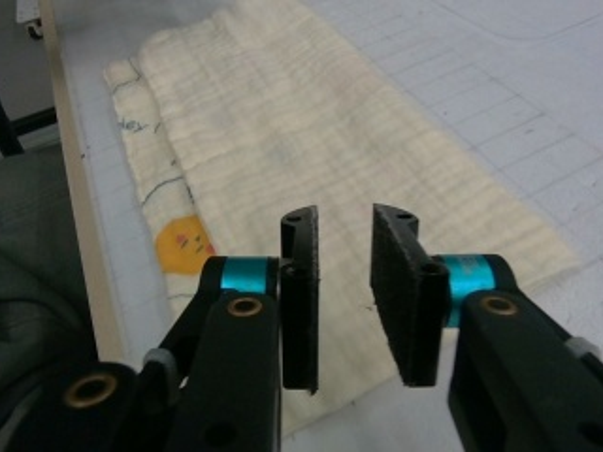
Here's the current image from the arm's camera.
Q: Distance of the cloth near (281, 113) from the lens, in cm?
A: ~24.8 centimeters
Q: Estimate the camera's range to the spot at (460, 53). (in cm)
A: ~26.2 centimeters
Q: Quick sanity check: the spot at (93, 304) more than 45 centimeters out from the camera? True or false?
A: False
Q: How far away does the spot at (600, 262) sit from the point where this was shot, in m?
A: ~0.165 meters
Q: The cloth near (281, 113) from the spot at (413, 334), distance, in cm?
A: ~19.6 centimeters
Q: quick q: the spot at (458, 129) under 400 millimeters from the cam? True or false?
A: True
